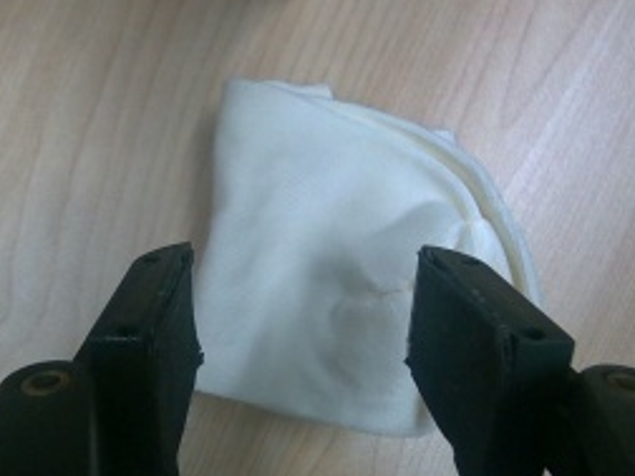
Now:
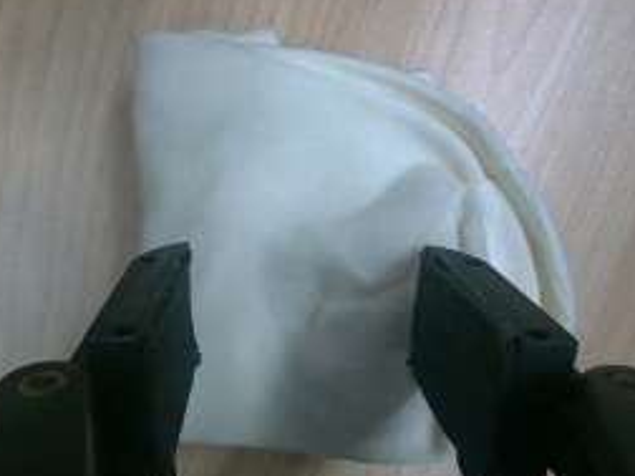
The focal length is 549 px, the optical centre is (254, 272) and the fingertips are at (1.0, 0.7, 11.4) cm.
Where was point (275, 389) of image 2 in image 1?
[299, 367]
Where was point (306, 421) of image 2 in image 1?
[327, 392]
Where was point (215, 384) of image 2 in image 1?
[248, 359]
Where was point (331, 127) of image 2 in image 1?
[364, 164]
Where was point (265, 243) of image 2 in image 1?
[302, 247]
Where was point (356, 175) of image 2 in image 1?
[379, 203]
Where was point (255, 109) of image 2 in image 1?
[307, 144]
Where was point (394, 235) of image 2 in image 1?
[402, 252]
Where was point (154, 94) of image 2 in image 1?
[233, 125]
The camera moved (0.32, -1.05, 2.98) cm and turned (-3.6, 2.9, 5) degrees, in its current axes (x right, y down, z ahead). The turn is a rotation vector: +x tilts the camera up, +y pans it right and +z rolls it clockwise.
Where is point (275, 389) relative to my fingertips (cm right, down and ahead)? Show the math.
Match in image 1: (299, 367)
Lens distortion: small
Corrected for the turn = (299, 367) rotated by (3.6, -2.9, -5) degrees = (277, 329)
Shift in y = 329 - 389 = -60 px
Pixels from centre = 329 - 272 = 57 px
Depth = (focal length × move down - pixels from centre × move ahead) / shift = (549 × (-1.05) - 57 × 2.98) / (-60) = (-576.45 - 169.86) / (-60) = -746.31 / (-60) = 12.4 cm
Right of the camera = (x - centre x) × depth / focal length = (275 - 254) × 12.4 / 549 = 0.5 cm
Down from the camera = (y - centre y) × depth / focal length = (389 - 272) × 12.4 / 549 = 2.6 cm
Offset = (right, down, depth) - fingertips = (0.5, 2.6, 12.4) - (1.0, 0.7, 11.4) = (-0.5, 1.9, 1.0) cm
Is that point where the fingertips would close? no
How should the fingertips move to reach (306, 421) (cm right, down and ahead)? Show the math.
Match in image 1: (327, 392)
Lens distortion: small
Corrected for the turn = (327, 392) rotated by (3.6, -2.9, -5) degrees = (307, 350)
Shift in y = 350 - 421 = -71 px
Pixels from centre = 350 - 272 = 78 px
Depth = (focal length × move down - pixels from centre × move ahead) / shift = (549 × (-1.05) - 78 × 2.98) / (-71) = (-576.45 - 232.44) / (-71) = -808.89 / (-71) = 11.4 cm
Right of the camera = (x - centre x) × depth / focal length = (306 - 254) × 11.4 / 549 = 1.1 cm
Down from the camera = (y - centre y) × depth / focal length = (421 - 272) × 11.4 / 549 = 3.1 cm
Offset = (right, down, depth) - fingertips = (1.1, 3.1, 11.4) - (1.0, 0.7, 11.4) = (0.1, 2.4, 0.0) cm
Is that point where the fingertips would close? no
